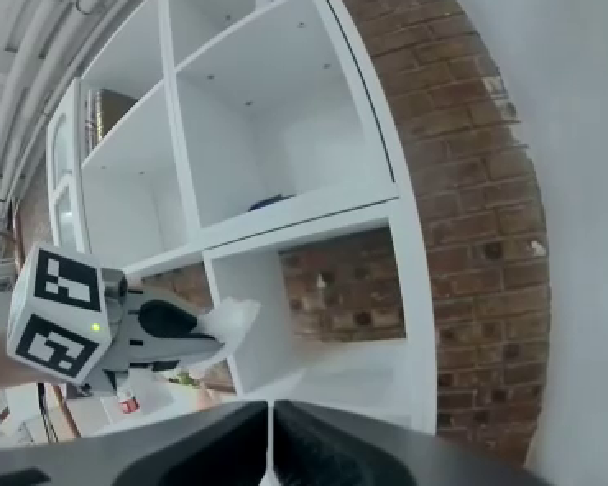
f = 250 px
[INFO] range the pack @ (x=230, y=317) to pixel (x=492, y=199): 22 inches
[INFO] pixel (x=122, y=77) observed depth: 24 inches
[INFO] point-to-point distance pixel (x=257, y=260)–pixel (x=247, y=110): 14 inches
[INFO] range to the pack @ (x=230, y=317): 10 inches
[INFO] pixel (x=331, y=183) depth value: 21 inches
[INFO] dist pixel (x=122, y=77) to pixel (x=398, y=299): 40 inches
